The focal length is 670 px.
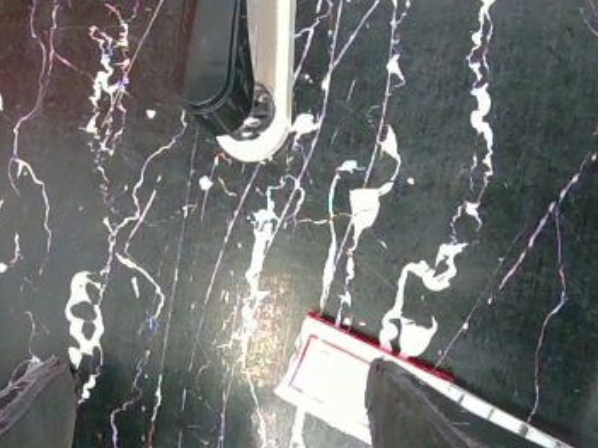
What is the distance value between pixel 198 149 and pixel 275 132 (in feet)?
0.14

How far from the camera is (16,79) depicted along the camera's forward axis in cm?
37.4

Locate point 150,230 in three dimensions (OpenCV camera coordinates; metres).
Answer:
(-0.076, 0.004, 0.338)

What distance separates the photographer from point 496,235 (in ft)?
0.94

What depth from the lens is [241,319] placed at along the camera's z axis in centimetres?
31.8

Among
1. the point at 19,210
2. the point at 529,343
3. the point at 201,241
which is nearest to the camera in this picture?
the point at 529,343

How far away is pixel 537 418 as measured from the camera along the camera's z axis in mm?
274

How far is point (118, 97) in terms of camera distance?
1.151ft

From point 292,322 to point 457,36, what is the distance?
0.14 m

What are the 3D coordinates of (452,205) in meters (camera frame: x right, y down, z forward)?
(0.064, -0.007, 0.293)

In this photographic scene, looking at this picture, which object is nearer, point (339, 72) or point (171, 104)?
point (339, 72)

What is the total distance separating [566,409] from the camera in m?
0.27

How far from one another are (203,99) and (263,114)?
0.174 feet

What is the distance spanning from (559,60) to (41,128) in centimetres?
26.0

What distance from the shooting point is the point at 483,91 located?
293mm

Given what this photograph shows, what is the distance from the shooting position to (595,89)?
0.917 ft

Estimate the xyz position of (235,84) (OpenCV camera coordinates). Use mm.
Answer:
(-26, -55, 270)

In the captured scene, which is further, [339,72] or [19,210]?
[19,210]

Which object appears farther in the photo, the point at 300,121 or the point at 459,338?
the point at 300,121

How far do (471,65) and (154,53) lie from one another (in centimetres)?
15.6

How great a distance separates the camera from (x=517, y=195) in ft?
0.94

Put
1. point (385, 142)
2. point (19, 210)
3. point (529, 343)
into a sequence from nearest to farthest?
point (529, 343) → point (385, 142) → point (19, 210)

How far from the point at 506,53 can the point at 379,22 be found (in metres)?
0.06
